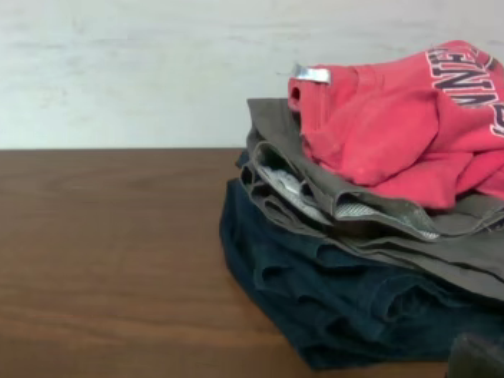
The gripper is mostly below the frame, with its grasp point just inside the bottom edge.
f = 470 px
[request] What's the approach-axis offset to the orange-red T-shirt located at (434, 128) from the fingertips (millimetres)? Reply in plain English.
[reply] The gripper's remaining advance to be level with the orange-red T-shirt located at (434, 128) is 238 millimetres.
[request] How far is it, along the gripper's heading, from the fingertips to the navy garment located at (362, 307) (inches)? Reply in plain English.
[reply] Projected onto the approach axis, the distance from the fingertips to the navy garment located at (362, 307) comes to 6.8 inches.
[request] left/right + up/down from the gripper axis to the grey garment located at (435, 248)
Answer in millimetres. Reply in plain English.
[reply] To line the gripper up with the grey garment located at (435, 248) in its own frame, it should move 139 millimetres right and 76 millimetres down.
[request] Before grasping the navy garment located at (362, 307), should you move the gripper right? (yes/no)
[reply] yes
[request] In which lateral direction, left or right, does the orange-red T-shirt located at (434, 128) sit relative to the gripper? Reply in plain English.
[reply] The orange-red T-shirt located at (434, 128) lies to the gripper's right.
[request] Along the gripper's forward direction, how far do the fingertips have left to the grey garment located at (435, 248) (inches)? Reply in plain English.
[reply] Projected onto the approach axis, the distance from the fingertips to the grey garment located at (435, 248) comes to 7.3 inches.
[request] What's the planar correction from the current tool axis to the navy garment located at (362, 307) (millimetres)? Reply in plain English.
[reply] Aligning the claw with the navy garment located at (362, 307) in the gripper's frame takes 94 millimetres right and 113 millimetres down.
